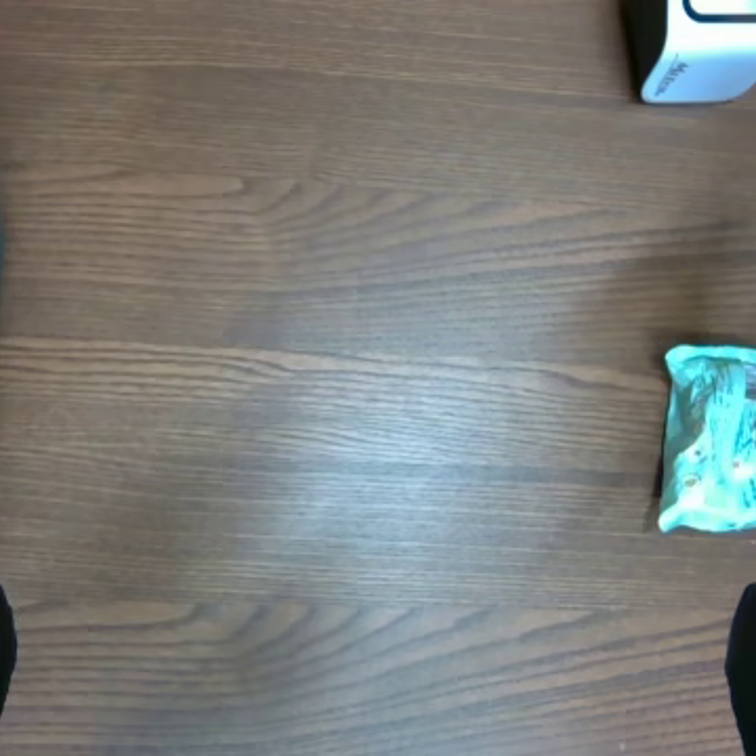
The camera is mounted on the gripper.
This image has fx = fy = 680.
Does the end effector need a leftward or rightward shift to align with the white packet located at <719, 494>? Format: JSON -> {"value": "right"}
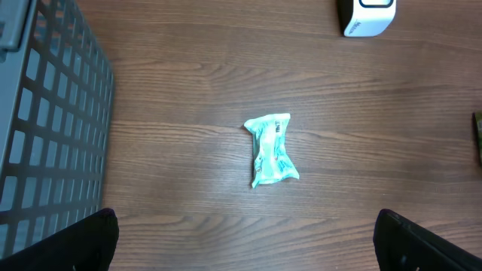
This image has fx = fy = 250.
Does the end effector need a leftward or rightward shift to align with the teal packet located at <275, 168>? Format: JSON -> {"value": "right"}
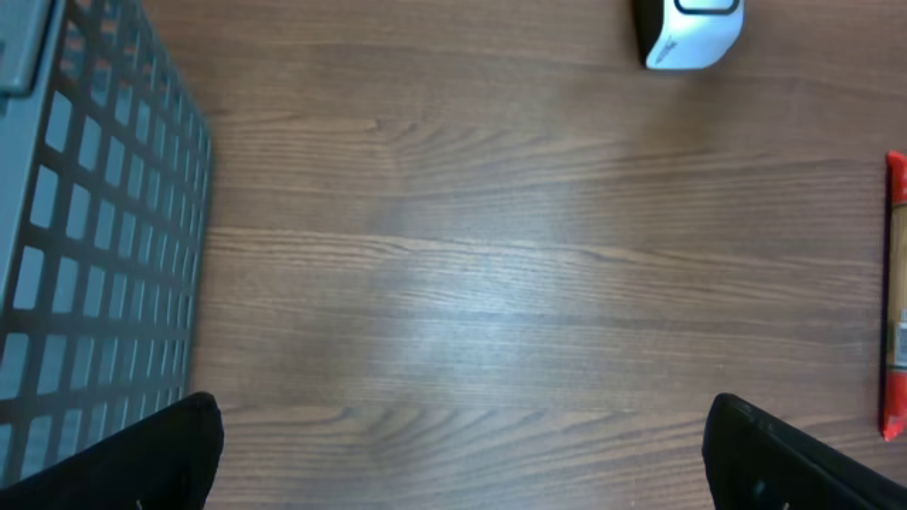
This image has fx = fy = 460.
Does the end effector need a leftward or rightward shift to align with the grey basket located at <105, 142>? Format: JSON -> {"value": "left"}
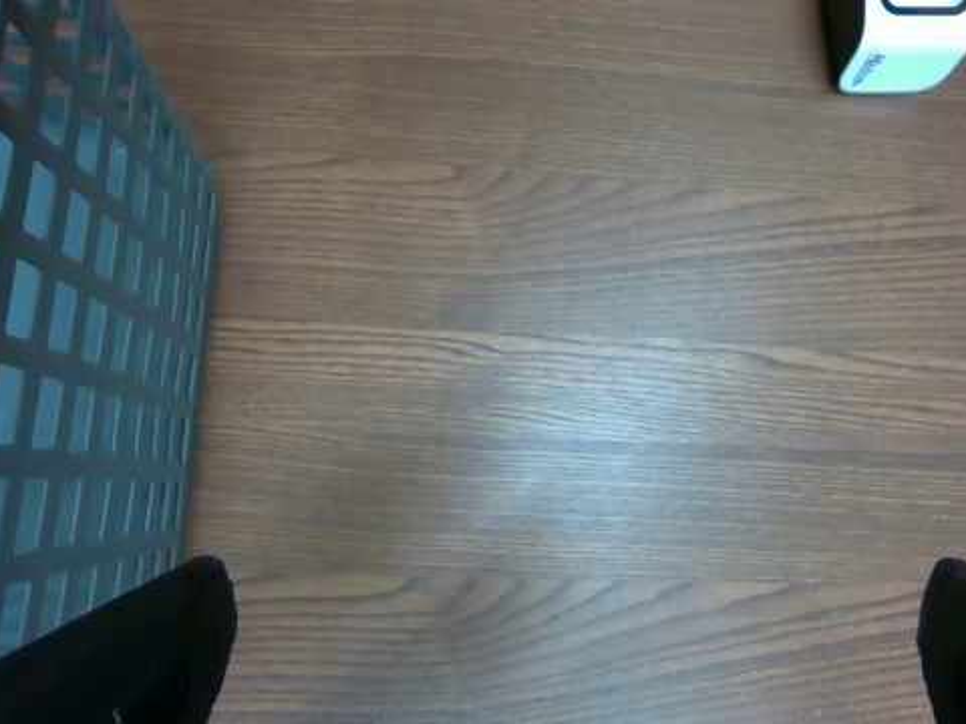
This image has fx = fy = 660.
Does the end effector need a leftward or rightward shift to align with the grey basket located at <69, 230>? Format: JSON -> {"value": "left"}
